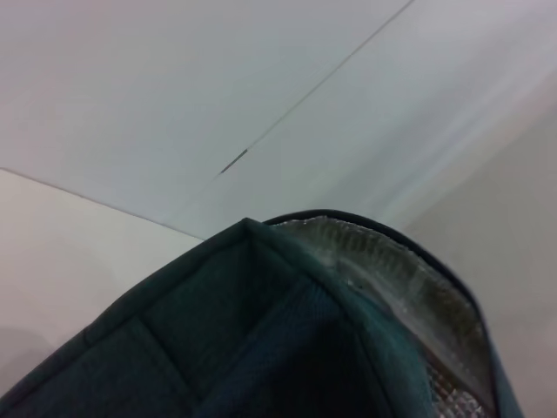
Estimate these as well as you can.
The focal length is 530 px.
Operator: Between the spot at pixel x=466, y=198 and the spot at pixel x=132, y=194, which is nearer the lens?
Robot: spot at pixel x=132, y=194
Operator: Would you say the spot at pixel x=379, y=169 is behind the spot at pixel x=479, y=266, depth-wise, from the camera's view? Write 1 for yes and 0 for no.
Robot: 0
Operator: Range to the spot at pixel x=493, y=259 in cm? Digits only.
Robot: 160.3
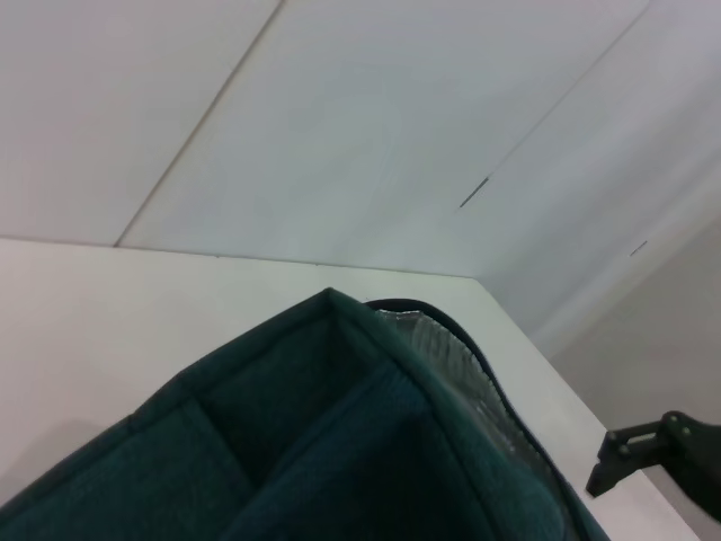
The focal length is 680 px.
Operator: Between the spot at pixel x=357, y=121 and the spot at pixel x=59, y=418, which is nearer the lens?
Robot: spot at pixel x=59, y=418
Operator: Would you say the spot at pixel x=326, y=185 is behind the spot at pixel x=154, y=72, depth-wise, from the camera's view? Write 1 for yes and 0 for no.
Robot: 1
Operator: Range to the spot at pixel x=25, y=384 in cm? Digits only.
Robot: 35.2
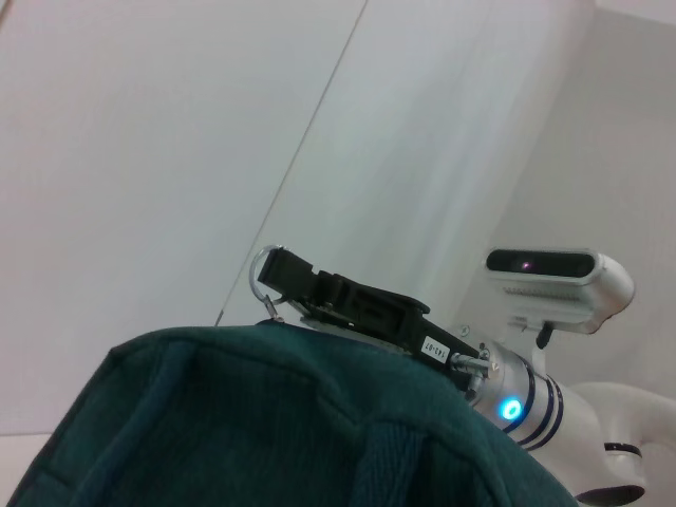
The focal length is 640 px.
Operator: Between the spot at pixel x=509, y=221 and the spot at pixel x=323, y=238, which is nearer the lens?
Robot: spot at pixel x=323, y=238
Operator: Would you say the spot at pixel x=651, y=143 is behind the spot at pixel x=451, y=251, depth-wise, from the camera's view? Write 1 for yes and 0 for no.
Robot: 1
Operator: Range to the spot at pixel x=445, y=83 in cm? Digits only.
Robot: 100.6
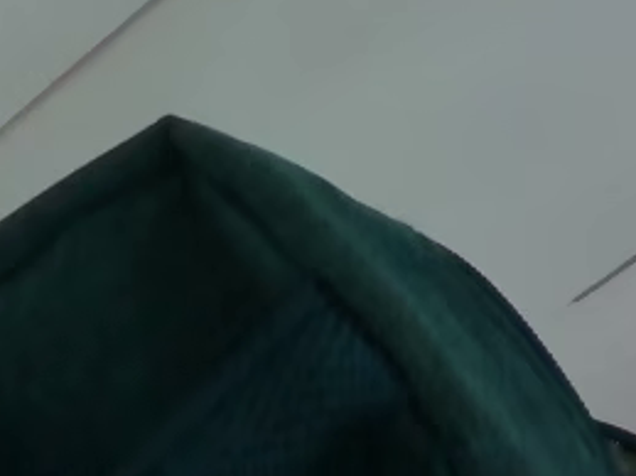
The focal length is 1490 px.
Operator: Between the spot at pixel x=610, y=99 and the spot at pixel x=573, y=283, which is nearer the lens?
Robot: spot at pixel x=610, y=99
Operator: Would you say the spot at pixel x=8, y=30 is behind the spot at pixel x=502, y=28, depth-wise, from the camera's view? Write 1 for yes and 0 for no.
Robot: 0
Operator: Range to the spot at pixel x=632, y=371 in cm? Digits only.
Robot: 87.0
